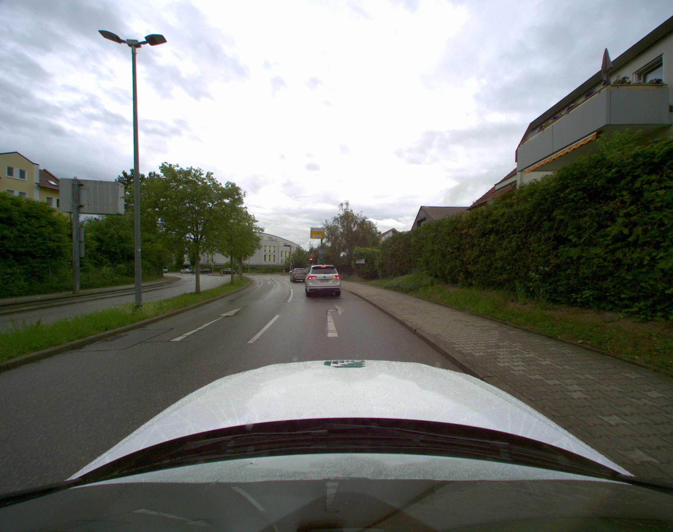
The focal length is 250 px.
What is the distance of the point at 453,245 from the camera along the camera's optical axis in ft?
31.0

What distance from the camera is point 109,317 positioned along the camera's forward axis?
659 cm

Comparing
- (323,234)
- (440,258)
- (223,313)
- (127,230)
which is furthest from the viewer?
(323,234)

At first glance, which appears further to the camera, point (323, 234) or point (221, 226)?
point (323, 234)

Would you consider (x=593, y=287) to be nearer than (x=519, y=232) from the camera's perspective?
Yes

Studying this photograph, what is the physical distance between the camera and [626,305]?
14.0ft

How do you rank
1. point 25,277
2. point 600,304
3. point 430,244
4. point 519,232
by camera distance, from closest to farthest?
point 600,304
point 519,232
point 430,244
point 25,277

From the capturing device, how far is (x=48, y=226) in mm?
16003

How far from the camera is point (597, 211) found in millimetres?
4556

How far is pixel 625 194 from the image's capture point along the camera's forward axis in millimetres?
4014

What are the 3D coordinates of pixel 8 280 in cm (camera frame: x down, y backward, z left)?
(85, -1364, 1801)

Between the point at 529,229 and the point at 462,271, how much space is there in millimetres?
3472

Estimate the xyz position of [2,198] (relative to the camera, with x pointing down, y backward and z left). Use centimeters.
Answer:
(-367, -1420, 1909)

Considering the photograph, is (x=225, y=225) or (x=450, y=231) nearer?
(x=450, y=231)

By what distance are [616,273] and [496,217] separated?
10.2 ft

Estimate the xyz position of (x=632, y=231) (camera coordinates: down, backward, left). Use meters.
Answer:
(-0.51, -3.91, -4.52)

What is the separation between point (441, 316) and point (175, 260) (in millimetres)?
42185

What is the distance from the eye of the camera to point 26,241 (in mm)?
14418

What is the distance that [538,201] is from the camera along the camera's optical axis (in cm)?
558

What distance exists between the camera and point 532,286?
6010 mm

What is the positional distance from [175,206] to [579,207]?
14.1 m

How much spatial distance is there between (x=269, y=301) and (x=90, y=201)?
14504mm

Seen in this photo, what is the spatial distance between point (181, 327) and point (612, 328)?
9.00m
